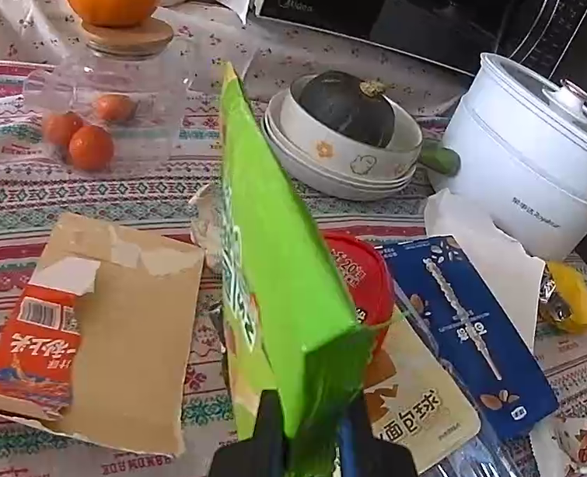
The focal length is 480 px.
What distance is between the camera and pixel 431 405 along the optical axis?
0.780 feet

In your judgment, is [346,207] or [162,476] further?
[346,207]

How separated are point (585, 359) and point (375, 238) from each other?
262 millimetres

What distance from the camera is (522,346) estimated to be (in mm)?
342

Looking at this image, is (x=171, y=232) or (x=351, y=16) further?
(x=351, y=16)

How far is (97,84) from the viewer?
1.171 ft

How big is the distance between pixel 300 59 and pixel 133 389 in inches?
17.43

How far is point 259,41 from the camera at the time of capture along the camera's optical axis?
1.752 ft

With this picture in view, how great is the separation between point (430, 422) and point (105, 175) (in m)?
0.330

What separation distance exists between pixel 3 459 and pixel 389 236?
15.09 inches

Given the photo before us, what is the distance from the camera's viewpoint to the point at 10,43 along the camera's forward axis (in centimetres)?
45.1

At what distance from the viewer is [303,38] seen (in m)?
0.554

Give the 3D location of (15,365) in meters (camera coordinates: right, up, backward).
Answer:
(-0.168, -0.072, -0.244)

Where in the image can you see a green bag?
(281,263)

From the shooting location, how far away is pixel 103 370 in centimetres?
26.5

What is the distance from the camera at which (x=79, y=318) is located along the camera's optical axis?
0.928 feet

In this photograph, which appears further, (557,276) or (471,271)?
(557,276)

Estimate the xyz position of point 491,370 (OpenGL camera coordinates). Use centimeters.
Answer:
(14.6, -9.5, -32.1)
